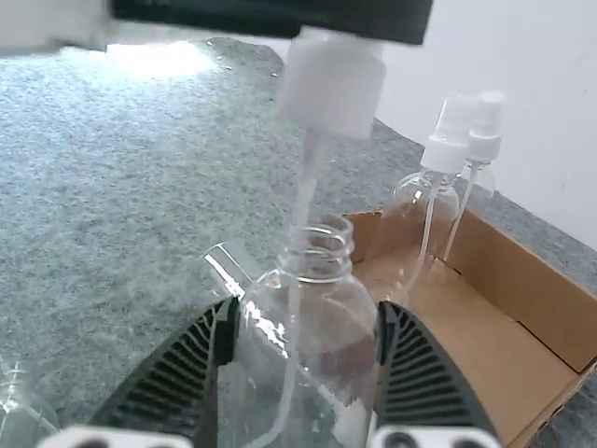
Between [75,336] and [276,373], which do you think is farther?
[75,336]

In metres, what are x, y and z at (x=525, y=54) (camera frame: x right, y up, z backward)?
(0.237, 0.185, -0.458)

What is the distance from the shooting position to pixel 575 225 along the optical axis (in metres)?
0.471

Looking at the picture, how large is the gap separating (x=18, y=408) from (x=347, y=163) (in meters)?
0.398

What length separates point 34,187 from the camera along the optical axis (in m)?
0.309

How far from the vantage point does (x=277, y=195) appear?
36.1 centimetres

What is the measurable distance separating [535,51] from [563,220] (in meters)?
0.188

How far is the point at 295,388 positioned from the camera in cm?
12.4

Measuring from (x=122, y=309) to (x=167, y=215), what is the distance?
9.2cm

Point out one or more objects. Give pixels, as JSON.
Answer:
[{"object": "clear open bottle", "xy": [303, 327]}]

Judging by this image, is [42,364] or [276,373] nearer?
[276,373]

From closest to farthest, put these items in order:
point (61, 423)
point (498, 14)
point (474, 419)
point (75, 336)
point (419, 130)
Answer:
point (474, 419) → point (61, 423) → point (75, 336) → point (498, 14) → point (419, 130)

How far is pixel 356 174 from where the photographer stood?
49.4 cm

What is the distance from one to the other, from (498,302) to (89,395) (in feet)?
0.930

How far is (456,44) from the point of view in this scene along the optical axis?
0.509 metres

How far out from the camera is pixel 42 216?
11.39 inches

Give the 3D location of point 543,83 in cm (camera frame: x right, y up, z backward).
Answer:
(25.5, 15.2, -45.4)

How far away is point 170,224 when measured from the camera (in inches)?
12.16
